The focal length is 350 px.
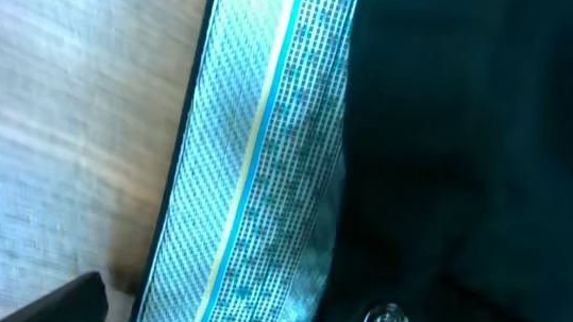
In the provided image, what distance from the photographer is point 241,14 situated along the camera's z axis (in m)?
0.084

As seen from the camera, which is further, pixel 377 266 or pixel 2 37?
pixel 377 266

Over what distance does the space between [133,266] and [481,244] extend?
0.116 meters

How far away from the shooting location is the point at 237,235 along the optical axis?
3.80 inches

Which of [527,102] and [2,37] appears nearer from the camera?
[2,37]

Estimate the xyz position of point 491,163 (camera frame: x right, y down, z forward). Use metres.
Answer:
(0.066, 0.001, 0.115)

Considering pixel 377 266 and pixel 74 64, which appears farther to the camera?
pixel 377 266

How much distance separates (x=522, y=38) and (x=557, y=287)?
0.097 meters

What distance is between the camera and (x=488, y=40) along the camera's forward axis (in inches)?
4.02

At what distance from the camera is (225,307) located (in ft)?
0.333

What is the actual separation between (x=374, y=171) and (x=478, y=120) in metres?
0.037

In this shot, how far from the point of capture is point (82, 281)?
8.2 centimetres

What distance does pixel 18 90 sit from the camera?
0.276ft

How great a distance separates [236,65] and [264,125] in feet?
0.055

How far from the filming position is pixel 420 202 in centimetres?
11.0

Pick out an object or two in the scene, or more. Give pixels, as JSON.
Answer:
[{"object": "small metal snap", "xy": [385, 321]}]

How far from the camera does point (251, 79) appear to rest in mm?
87

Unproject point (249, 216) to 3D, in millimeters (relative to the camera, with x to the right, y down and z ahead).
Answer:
(-10, 15, 96)
